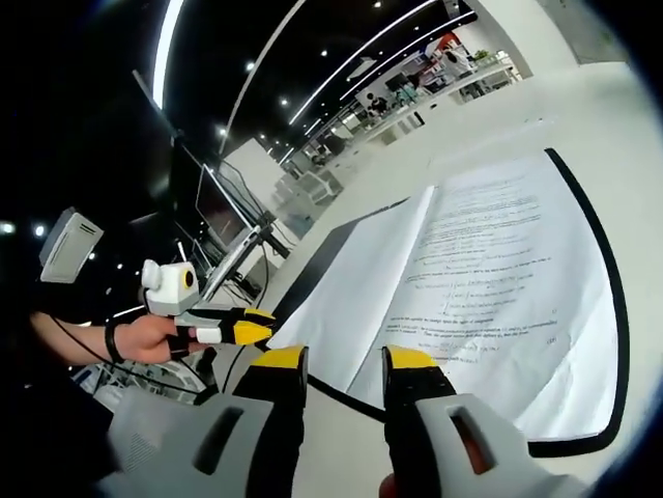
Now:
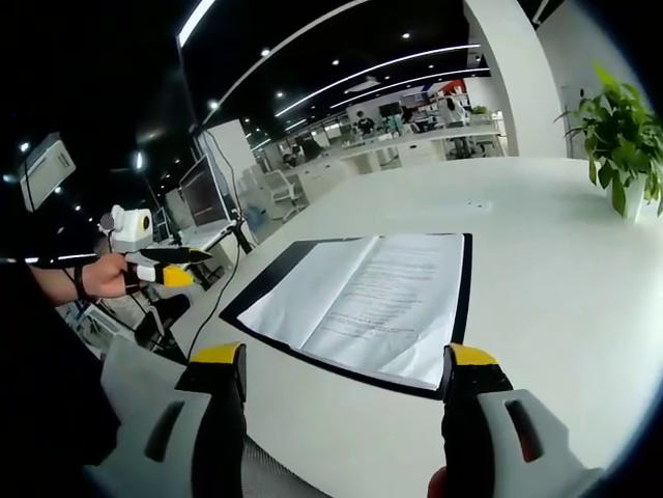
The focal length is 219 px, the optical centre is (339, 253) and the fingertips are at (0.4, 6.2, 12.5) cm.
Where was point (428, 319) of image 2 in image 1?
[573, 289]
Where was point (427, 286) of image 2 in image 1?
[541, 230]
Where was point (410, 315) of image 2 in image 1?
[538, 291]
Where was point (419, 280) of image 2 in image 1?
[523, 224]
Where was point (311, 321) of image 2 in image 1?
[361, 337]
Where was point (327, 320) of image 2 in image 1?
[387, 333]
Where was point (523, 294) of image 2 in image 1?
out of view
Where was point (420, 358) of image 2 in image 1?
[581, 383]
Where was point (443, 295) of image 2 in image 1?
[576, 237]
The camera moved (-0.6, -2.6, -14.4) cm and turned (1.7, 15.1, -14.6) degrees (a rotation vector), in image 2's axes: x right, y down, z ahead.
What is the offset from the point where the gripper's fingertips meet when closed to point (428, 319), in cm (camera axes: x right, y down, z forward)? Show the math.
Same point in image 1: (573, 289)
Lens distortion: too large to triangulate
Depth ≈ 24.5 cm
Right of the camera ≈ 10.9 cm
Down from the camera ≈ 8.0 cm
From the fingertips = (right, down, depth) - fingertips = (10.9, 8.0, 24.5) - (0.4, 6.2, 12.5) = (10.5, 1.8, 12.0) cm
Is that point where the fingertips would close? no
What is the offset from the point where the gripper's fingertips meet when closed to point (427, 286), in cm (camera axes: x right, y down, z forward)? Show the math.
Same point in image 1: (541, 230)
Lens distortion: too large to triangulate
Depth ≈ 29.7 cm
Right of the camera ≈ 12.7 cm
Down from the camera ≈ 4.8 cm
From the fingertips = (right, down, depth) - fingertips = (12.7, 4.8, 29.7) - (0.4, 6.2, 12.5) = (12.3, -1.4, 17.2) cm
Is that point where the fingertips would close? no
